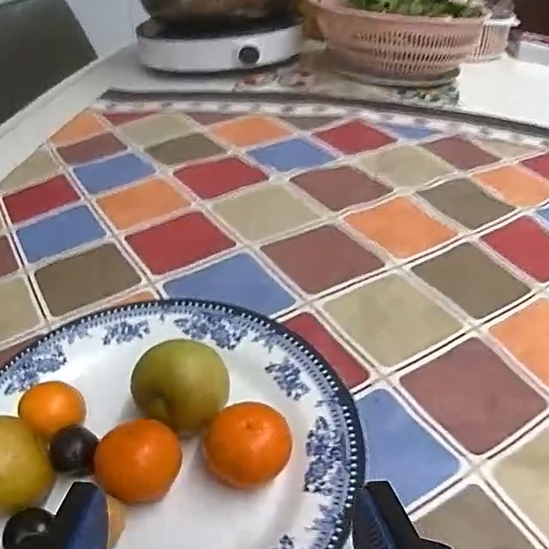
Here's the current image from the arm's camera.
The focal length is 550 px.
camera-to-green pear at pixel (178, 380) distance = 25.5 centimeters.
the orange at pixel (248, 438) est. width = 4.0 centimeters.
